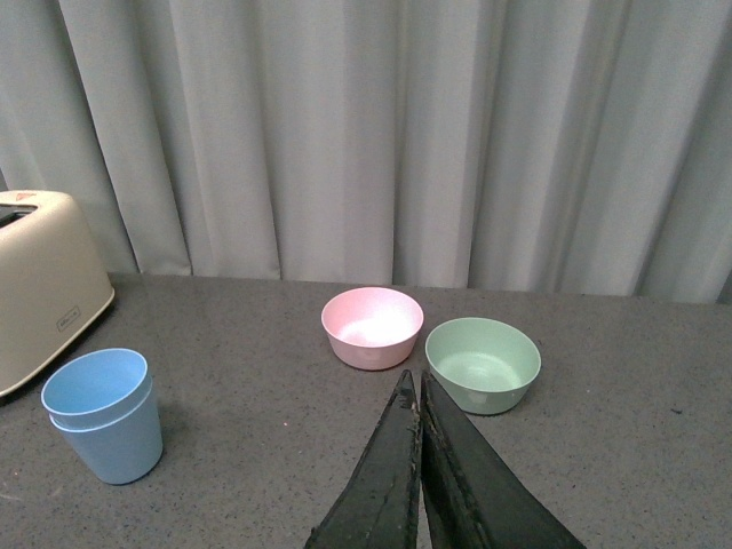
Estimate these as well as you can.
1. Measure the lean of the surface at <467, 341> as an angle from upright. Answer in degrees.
roughly 16 deg
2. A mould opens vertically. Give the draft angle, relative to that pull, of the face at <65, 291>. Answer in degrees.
roughly 3 deg
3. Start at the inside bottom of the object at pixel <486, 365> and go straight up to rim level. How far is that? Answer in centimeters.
roughly 5 cm
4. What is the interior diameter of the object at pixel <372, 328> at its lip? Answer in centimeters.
roughly 11 cm
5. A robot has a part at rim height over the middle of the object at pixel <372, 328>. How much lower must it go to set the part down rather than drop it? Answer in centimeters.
roughly 4 cm
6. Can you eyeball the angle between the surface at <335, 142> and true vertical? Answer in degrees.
roughly 4 deg
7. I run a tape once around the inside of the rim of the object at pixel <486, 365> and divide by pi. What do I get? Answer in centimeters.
roughly 11 cm
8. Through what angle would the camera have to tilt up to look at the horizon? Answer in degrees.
roughly 30 deg
